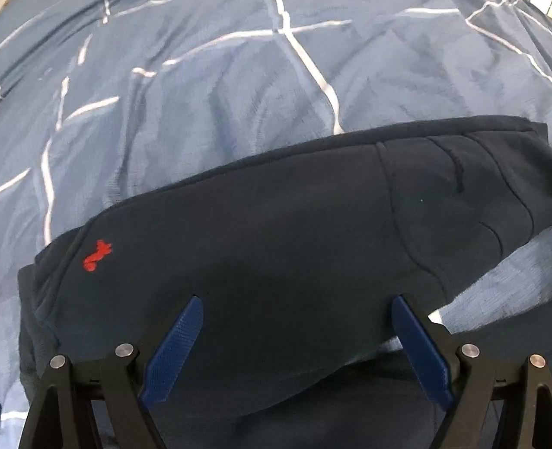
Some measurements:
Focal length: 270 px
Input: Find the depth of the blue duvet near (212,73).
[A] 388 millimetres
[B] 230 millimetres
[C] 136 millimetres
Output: B
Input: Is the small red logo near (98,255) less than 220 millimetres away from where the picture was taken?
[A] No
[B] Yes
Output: B
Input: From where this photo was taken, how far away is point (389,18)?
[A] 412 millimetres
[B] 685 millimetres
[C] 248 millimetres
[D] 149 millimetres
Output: C
